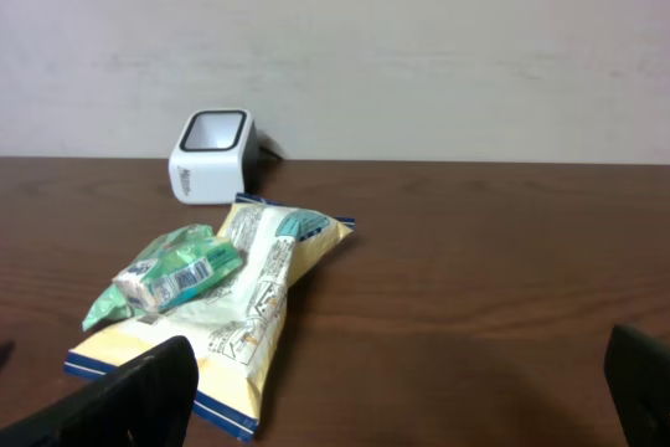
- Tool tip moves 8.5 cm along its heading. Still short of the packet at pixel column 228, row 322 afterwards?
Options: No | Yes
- Yes
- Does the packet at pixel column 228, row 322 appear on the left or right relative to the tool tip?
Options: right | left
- left
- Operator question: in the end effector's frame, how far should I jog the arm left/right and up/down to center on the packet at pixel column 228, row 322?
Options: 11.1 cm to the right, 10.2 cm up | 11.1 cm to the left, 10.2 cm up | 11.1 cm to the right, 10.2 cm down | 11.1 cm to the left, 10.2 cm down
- 11.1 cm to the left, 10.2 cm down
